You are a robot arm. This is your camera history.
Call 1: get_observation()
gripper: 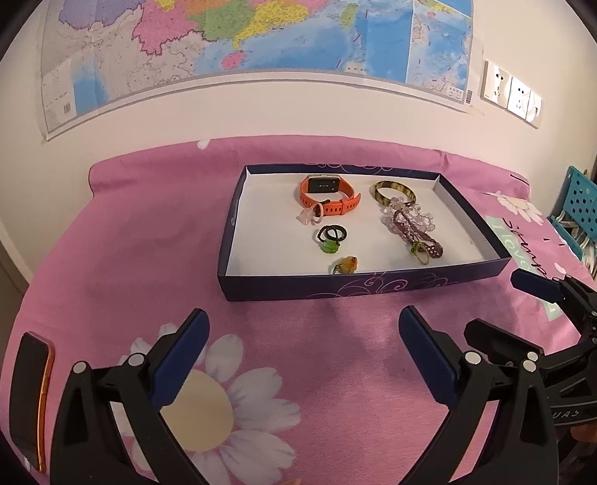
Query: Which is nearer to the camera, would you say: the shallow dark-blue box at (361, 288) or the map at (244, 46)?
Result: The shallow dark-blue box
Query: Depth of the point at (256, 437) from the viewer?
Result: About 10.5 centimeters
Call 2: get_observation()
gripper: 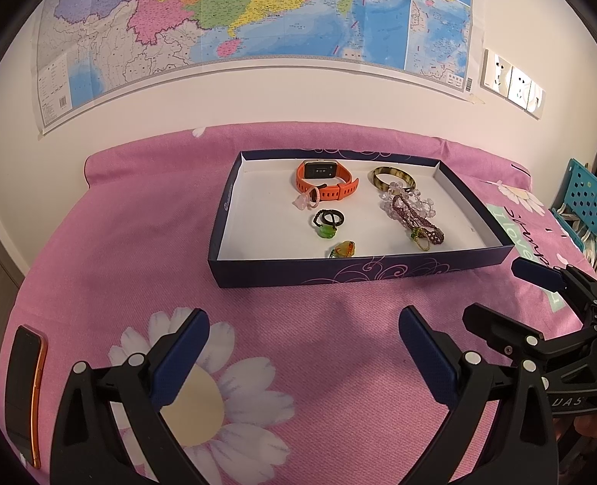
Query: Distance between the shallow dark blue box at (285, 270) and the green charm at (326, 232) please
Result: About 6.5 centimeters
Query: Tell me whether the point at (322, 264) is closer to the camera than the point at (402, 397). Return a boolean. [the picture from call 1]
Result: False
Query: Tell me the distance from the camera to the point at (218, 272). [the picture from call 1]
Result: About 16.0 centimeters
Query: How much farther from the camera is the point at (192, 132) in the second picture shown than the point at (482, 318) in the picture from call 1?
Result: 16.2 centimeters
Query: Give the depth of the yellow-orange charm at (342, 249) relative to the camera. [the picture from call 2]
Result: About 19.1 centimeters
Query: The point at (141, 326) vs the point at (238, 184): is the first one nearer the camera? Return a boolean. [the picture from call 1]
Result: True
